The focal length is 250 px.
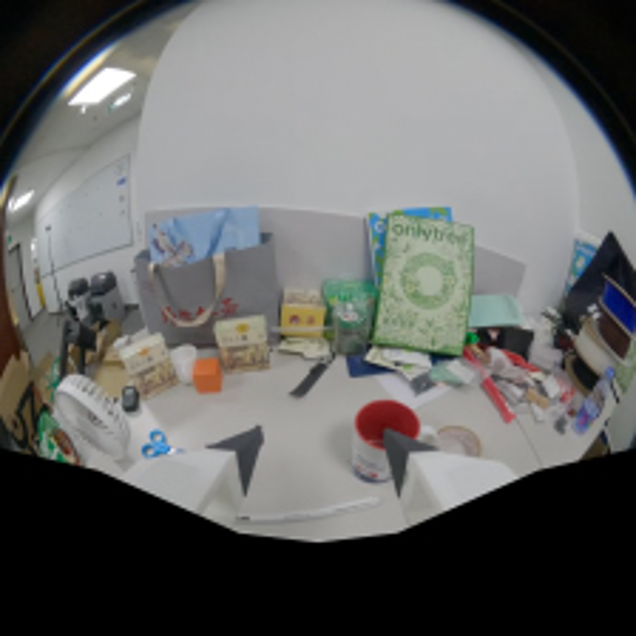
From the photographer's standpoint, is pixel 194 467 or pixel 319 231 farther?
pixel 319 231

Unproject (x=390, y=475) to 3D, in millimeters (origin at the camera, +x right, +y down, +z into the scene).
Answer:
(94, 203, 267)

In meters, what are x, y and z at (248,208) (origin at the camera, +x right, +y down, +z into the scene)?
(-0.147, -0.235, 0.474)

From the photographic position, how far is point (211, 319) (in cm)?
48.6

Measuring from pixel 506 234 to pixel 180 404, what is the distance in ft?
3.146

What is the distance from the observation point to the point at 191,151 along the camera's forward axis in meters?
0.442

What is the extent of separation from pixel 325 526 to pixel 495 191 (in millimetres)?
850

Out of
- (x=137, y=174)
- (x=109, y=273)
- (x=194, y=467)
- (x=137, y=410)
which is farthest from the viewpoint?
(x=109, y=273)

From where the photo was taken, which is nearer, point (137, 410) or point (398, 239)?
point (137, 410)

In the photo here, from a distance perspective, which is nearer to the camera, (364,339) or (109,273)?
(364,339)

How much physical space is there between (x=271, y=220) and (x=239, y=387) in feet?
1.227

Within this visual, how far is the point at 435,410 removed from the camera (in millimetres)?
391

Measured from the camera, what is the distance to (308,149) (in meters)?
0.466

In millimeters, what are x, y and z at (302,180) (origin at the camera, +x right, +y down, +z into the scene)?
(-36, -319, 503)

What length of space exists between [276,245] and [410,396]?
0.440 m

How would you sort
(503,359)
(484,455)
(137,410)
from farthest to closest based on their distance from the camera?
(503,359) → (137,410) → (484,455)

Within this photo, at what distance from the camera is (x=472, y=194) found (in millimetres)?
512

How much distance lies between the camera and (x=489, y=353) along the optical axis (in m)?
0.448

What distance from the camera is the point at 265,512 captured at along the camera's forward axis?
242 mm

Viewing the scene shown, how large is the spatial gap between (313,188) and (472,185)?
1.424 ft

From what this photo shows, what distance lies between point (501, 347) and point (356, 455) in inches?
17.28

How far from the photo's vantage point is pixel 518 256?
23.49 inches

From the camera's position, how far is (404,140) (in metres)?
0.451
